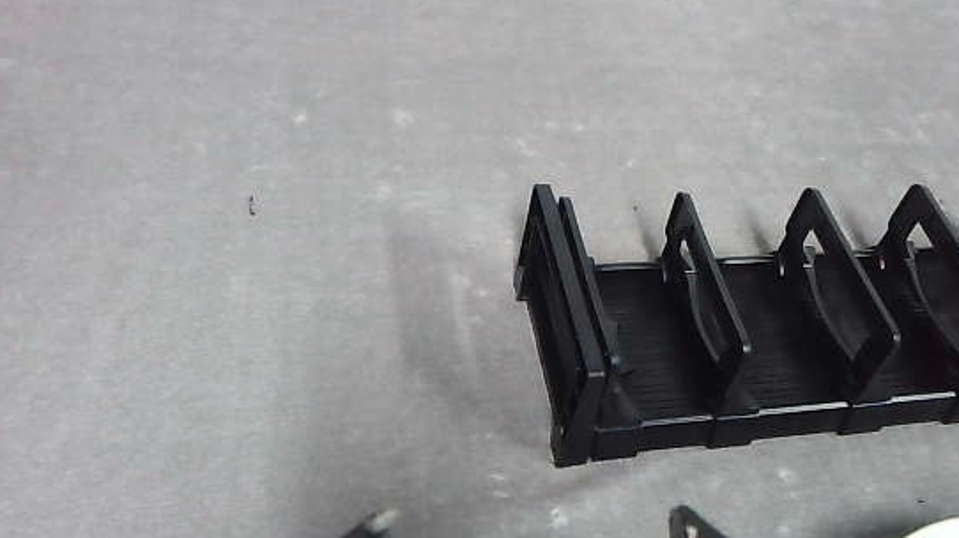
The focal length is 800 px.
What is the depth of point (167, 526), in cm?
35.4
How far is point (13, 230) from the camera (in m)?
0.44
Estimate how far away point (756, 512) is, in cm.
40.0
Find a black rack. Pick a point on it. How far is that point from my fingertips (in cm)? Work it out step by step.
Where the fingertips would meet: pixel (538, 535), depth ≈ 12.3 cm
Black rack: pixel (814, 337), depth ≈ 46.1 cm
Ahead = object depth − fingertip depth = 46.1 − 12.3 = 33.8 cm
Right of the fingertips ≈ 16.1 cm
Down from the fingertips ≈ -3.3 cm
Total distance = √(ahead² + right² + down²) = √(33.8² + 16.1² + (-3.3)²) = 37.6 cm
